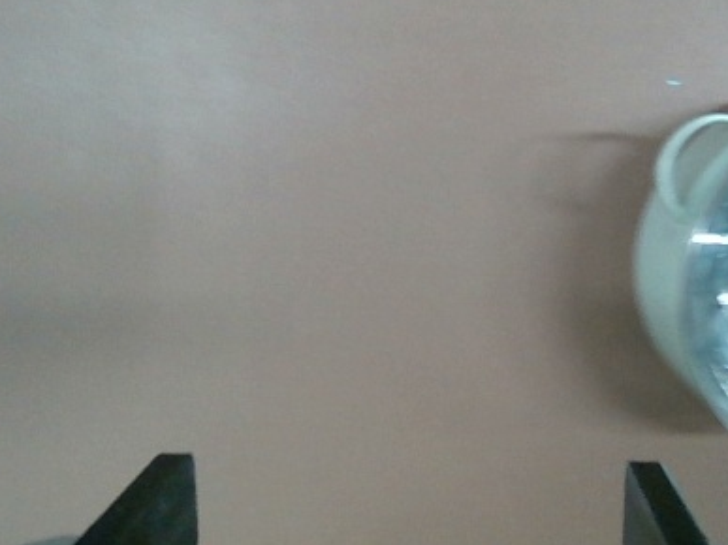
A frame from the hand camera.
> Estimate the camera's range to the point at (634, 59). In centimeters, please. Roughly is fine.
About 53 cm.
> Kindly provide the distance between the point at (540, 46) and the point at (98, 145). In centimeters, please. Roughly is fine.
Approximately 36 cm.
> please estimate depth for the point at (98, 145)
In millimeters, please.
604 mm.
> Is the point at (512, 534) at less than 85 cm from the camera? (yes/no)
yes
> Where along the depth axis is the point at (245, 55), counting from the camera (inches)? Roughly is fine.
Estimated at 23 in.
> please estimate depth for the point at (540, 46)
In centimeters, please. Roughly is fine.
Close to 54 cm.
